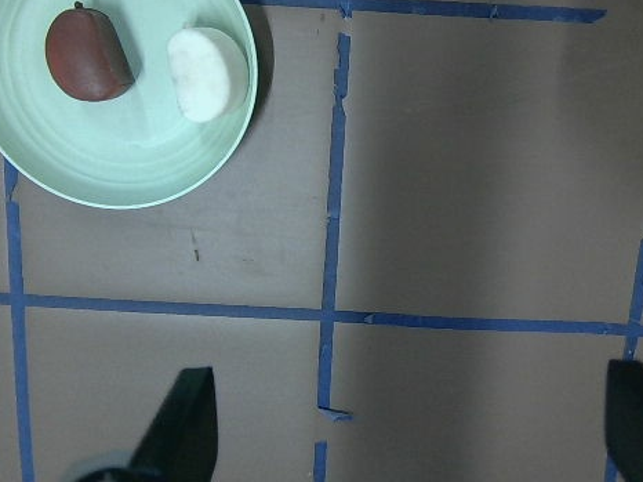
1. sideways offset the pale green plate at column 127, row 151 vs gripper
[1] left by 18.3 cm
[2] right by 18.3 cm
[1] left by 18.3 cm
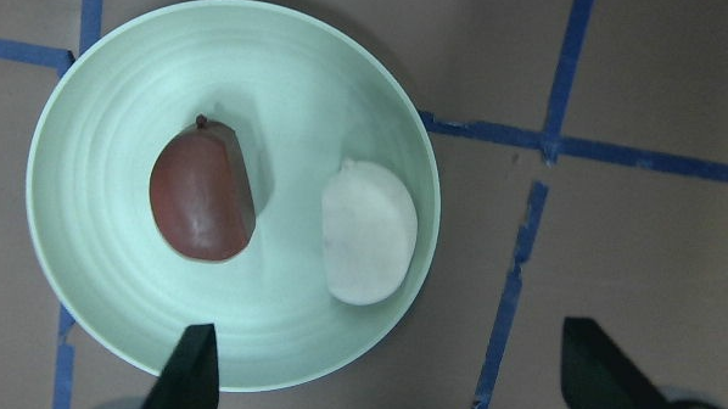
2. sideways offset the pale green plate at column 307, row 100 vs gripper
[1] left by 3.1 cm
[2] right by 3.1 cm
[1] left by 3.1 cm
